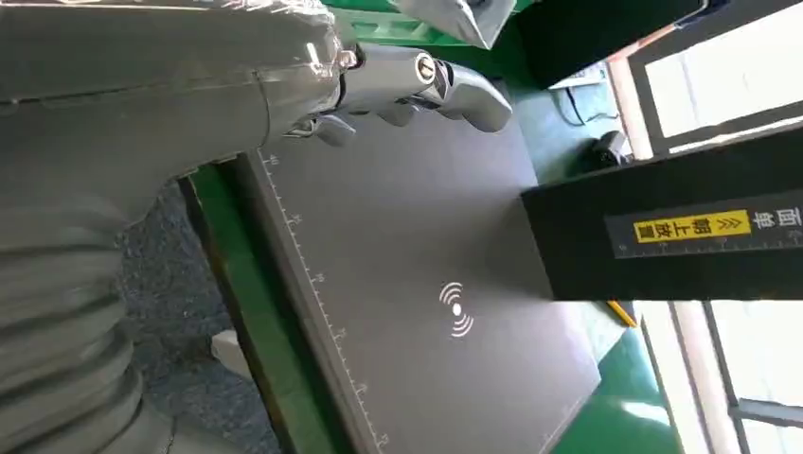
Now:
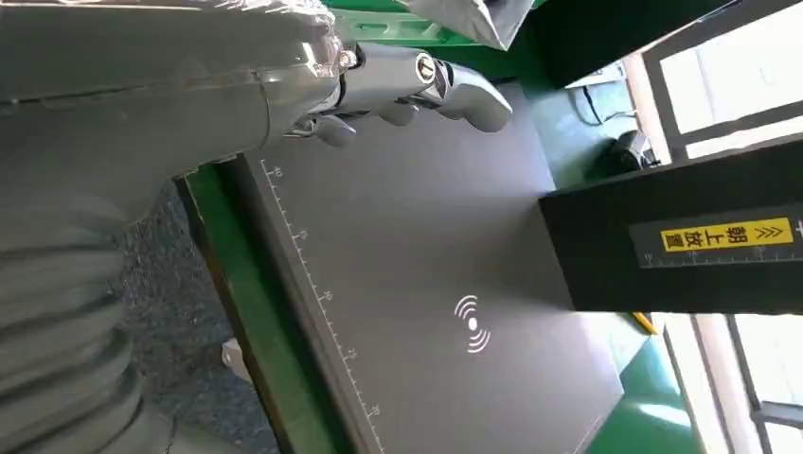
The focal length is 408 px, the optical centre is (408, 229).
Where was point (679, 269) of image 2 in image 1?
[651, 258]
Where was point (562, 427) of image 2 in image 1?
[541, 410]
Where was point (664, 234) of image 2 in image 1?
[637, 225]
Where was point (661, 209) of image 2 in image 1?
[634, 203]
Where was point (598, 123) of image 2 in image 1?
[581, 123]
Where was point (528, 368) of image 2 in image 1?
[510, 353]
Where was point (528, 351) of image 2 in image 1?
[510, 337]
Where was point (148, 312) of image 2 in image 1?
[138, 305]
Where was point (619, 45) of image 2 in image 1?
[601, 47]
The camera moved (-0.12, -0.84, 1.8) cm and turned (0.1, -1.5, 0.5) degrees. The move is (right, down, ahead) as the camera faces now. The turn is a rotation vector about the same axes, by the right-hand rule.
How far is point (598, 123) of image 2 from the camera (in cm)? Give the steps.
Same point in image 1: (581, 123)
Lens distortion: small
Without the rotation = (581, 123) rotated by (-0.1, 1.5, -0.5) degrees = (593, 121)
Parallax in x = 593 − 598 = -5 px, too small to triangulate
Depth ≈ 62.3 cm
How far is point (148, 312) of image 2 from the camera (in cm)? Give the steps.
Same point in image 1: (138, 305)
Lens distortion: small
Without the rotation = (138, 305) rotated by (-0.1, 1.5, -0.5) degrees = (154, 307)
Parallax in x = 154 − 148 = 6 px, too small to triangulate
Depth ≈ 80.3 cm
